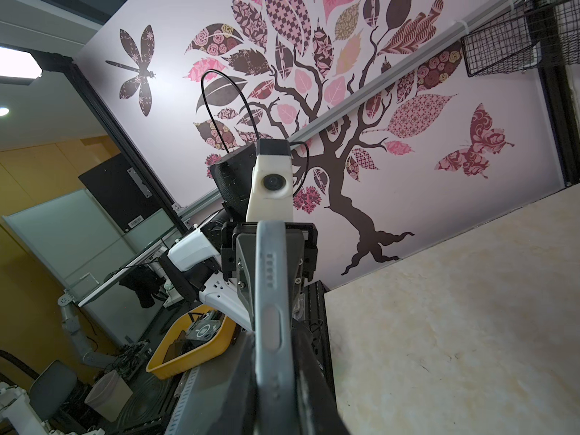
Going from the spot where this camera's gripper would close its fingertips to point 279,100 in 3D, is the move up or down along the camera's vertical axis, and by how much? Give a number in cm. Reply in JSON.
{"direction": "up", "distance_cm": 34.4}

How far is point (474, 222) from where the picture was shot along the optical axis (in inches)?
29.91

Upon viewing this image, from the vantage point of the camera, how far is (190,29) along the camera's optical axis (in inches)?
23.38

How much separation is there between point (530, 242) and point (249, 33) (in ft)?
2.62

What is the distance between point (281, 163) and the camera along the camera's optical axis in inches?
8.06

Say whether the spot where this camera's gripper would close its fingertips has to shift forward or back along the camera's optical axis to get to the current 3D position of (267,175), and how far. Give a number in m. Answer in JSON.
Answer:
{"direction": "forward", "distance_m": 0.105}

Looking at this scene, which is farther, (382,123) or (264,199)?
(382,123)

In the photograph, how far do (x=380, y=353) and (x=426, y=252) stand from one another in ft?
1.00

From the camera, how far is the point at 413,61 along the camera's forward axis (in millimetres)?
586

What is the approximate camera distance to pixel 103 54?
0.62m

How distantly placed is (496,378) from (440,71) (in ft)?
2.01

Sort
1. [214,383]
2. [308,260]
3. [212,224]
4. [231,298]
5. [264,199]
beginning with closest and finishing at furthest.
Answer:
[264,199] → [308,260] → [212,224] → [231,298] → [214,383]

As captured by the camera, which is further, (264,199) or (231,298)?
(231,298)

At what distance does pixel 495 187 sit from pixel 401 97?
0.37 meters

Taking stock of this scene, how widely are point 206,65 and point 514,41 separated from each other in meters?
0.73

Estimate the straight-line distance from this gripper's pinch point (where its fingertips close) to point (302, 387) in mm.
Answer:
33

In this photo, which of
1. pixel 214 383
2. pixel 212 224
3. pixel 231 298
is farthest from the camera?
pixel 214 383

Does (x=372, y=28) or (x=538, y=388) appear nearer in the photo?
(x=538, y=388)

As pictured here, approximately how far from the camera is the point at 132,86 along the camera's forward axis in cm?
64.6

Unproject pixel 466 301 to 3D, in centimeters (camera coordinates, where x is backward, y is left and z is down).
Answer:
(-54.2, -37.1, 16.4)

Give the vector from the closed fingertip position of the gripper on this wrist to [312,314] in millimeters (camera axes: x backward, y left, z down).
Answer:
(-650, -69, 222)

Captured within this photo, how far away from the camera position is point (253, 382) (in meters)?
0.07

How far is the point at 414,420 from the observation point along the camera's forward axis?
42.6 cm

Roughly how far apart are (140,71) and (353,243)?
0.78m

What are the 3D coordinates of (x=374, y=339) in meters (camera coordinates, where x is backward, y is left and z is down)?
(-0.579, -0.192, 0.260)

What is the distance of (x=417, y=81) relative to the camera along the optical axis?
2.051ft

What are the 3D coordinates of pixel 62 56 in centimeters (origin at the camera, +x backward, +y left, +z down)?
(-59.5, 60.0, -39.6)
